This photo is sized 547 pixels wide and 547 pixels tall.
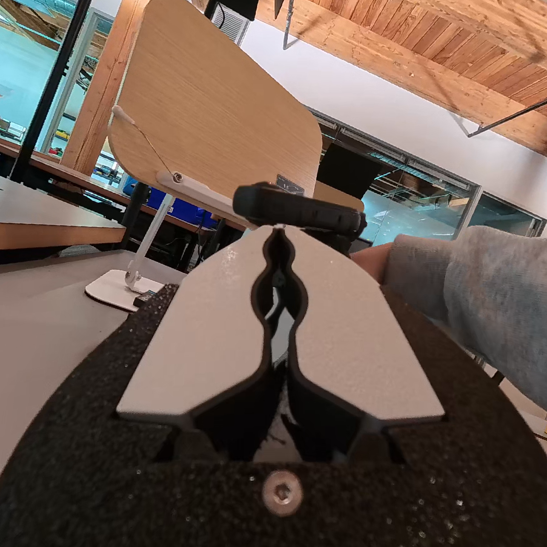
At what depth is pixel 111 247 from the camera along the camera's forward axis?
2.367 ft

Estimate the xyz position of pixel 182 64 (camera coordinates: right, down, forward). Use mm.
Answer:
(-110, -256, 404)

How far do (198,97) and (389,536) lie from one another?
0.469 metres

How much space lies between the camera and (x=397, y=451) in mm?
60

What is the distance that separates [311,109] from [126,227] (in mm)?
3689

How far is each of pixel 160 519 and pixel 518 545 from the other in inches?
1.87

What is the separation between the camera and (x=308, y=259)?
4.16 inches

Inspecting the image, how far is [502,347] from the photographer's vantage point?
0.257 metres

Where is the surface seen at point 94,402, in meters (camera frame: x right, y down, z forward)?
(-0.034, 0.024, 0.067)

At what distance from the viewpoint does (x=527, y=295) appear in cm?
24.5

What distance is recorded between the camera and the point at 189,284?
3.77 inches

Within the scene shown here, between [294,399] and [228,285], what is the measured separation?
35 millimetres

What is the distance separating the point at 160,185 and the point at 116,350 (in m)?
0.354

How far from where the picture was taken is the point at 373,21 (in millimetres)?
3528

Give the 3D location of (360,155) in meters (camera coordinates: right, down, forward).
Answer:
(0.435, -0.596, 1.657)

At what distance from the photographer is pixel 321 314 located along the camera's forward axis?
0.086m

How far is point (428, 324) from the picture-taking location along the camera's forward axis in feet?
0.274
